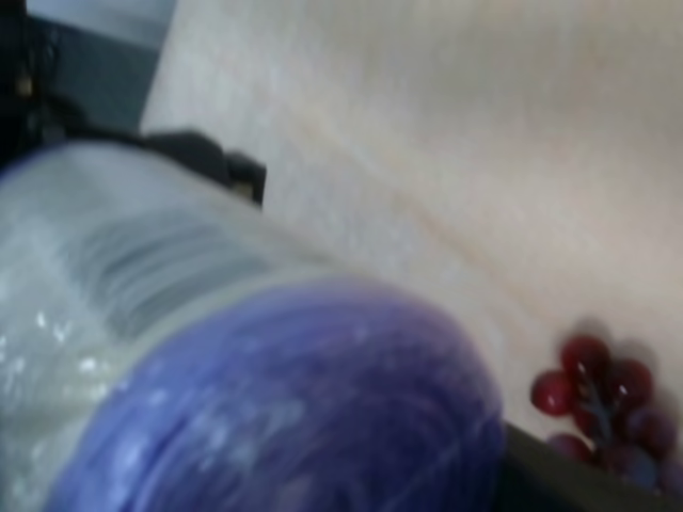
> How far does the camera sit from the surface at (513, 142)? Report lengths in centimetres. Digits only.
28
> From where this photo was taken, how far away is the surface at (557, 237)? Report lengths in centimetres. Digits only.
26
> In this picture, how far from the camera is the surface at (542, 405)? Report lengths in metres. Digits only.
0.24
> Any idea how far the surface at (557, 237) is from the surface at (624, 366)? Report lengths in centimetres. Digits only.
6
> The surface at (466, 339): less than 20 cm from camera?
no
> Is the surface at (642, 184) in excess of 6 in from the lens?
yes
